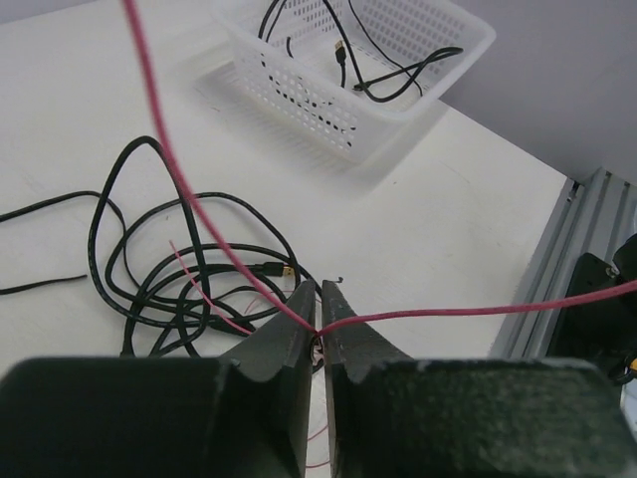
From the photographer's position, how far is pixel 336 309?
0.360 feet

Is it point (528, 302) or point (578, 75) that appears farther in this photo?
point (578, 75)

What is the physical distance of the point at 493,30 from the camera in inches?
21.98

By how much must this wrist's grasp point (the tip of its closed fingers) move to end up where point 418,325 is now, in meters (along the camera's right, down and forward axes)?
(0.109, 0.055, 0.223)

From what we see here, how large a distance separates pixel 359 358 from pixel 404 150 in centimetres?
49.0

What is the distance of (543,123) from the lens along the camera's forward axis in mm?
602

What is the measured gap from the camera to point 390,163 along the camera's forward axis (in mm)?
502

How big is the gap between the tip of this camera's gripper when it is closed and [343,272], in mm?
244

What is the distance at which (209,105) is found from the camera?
50.2 cm

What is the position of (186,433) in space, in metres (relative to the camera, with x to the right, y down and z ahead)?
(-0.009, 0.014, 0.031)

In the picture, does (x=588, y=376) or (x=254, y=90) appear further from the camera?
(x=254, y=90)

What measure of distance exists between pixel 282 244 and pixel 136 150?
0.668ft

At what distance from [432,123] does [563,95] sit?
20.1 centimetres

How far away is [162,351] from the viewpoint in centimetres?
30.1

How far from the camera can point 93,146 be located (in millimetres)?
427

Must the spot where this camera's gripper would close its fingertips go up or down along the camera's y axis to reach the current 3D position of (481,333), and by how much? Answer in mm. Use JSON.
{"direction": "down", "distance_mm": 65}

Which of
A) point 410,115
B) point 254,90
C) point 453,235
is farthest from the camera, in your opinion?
point 254,90

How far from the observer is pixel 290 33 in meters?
0.558

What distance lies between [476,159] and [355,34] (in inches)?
12.24

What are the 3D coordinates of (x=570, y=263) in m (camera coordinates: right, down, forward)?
(0.318, 0.016, 0.457)

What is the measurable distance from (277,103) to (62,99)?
0.822 feet

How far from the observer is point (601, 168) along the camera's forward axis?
59.1 centimetres

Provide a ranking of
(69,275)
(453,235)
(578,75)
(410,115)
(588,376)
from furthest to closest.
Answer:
(578,75), (453,235), (410,115), (69,275), (588,376)

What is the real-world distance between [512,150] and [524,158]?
0.069 ft

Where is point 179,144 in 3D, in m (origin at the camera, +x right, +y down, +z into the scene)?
(-0.147, -0.121, 0.451)

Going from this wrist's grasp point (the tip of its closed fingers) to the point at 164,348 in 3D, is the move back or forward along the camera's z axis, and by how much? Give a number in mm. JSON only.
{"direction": "forward", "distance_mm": 151}

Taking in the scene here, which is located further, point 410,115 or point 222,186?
point 222,186
